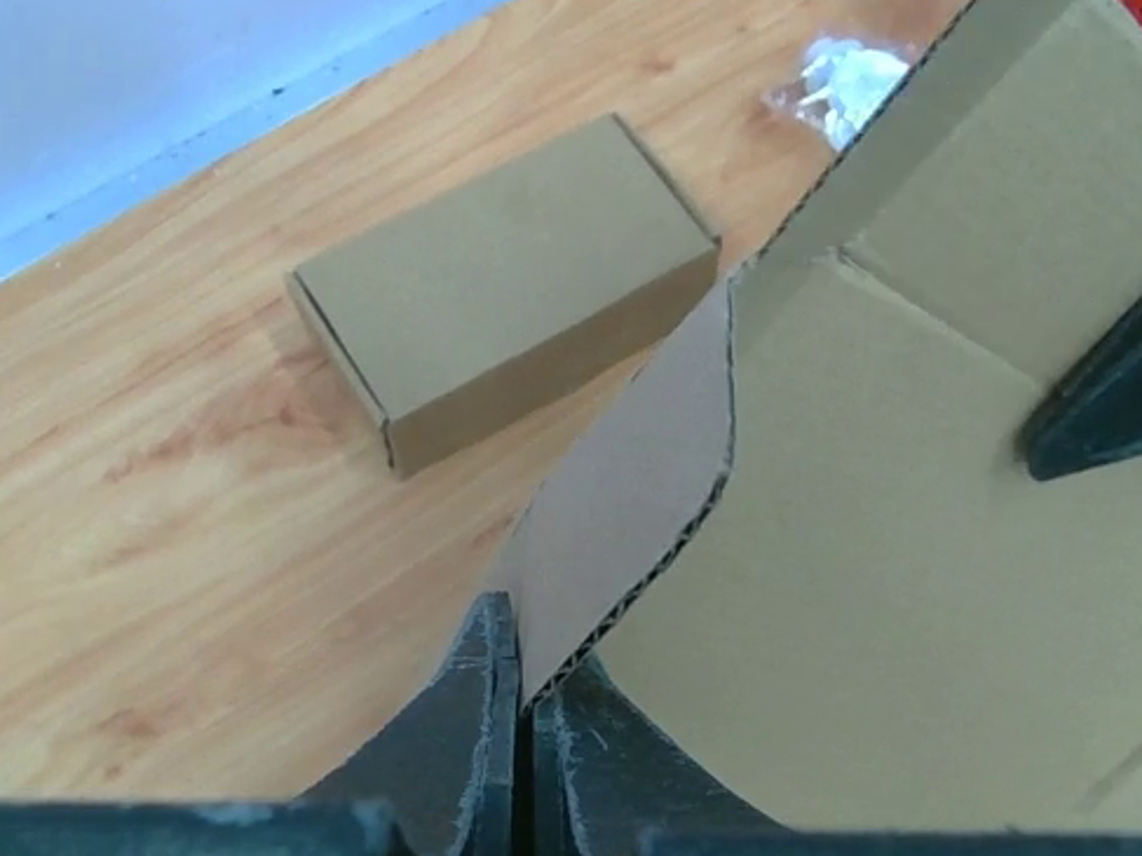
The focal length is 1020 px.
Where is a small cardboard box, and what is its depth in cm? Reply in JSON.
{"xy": [540, 273], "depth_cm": 46.2}
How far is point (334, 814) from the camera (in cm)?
3.5
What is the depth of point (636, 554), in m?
0.112
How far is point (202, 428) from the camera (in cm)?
49.0
